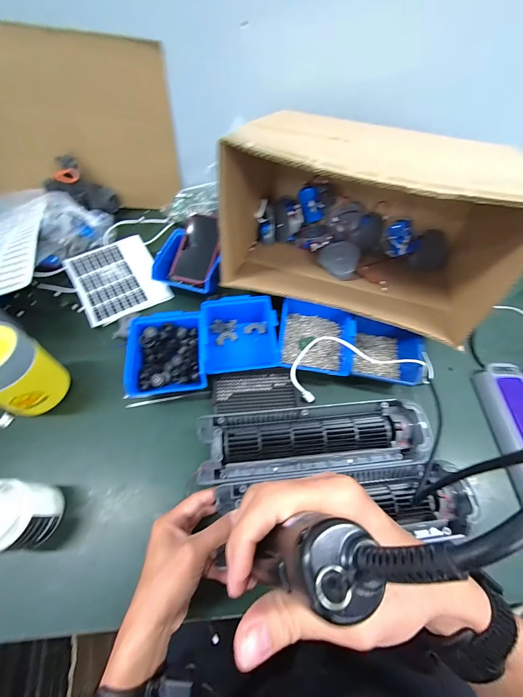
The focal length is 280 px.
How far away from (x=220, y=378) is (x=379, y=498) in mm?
280

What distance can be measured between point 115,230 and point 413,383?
27.37 inches

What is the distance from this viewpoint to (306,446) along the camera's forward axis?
0.38 meters

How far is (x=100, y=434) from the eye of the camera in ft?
1.45

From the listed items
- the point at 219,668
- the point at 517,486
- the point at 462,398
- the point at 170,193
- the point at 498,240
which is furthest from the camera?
the point at 170,193

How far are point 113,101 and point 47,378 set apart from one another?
54.1 centimetres

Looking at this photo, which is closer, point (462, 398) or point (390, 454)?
point (390, 454)

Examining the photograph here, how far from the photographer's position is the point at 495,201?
0.31m

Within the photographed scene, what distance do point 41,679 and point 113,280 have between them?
1050 millimetres

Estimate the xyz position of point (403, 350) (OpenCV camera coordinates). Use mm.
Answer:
(260, 4, 519)

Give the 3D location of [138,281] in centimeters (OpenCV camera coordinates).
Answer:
(-25.8, -14.0, 59.5)

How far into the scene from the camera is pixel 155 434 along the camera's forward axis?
431mm

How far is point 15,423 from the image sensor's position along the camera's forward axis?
452mm

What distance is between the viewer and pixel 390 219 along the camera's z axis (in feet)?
2.01

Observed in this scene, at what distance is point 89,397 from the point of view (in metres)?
0.49

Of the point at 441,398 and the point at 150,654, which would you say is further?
the point at 441,398

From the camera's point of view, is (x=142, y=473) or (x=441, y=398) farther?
(x=441, y=398)

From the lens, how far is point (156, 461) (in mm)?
410

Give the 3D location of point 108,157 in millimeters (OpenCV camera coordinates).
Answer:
(-344, -429, 635)

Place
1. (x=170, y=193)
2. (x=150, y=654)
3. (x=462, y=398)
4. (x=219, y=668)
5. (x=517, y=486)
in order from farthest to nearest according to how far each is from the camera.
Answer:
(x=170, y=193), (x=462, y=398), (x=517, y=486), (x=219, y=668), (x=150, y=654)

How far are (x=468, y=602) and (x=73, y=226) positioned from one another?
779mm

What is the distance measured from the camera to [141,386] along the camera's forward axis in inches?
17.35

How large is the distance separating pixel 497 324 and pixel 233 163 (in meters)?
0.62
